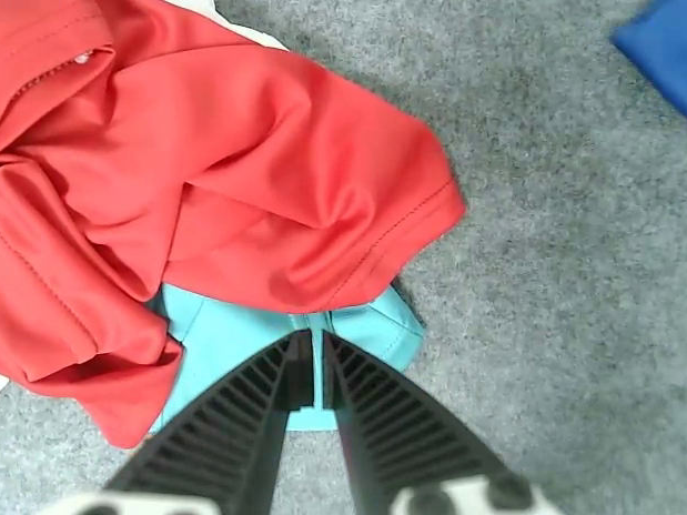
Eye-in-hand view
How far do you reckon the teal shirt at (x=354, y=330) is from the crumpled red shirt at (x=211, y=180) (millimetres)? 101 mm
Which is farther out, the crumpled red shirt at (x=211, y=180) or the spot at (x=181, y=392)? the spot at (x=181, y=392)
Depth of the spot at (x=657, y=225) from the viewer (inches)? 9.5 in
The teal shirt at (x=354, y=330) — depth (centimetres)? 24.4 cm
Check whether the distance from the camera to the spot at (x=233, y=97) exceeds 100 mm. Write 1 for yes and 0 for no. 1
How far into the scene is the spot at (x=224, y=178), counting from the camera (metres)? 0.191 m
